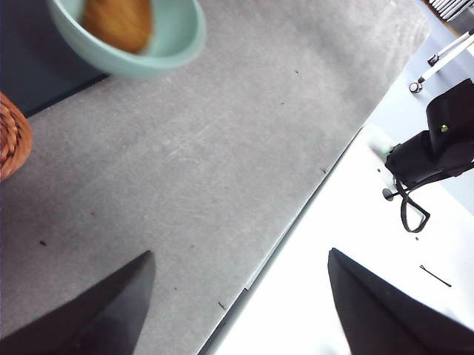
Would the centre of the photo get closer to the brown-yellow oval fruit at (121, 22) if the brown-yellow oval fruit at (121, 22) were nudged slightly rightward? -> yes
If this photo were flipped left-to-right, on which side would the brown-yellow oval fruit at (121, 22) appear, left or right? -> right
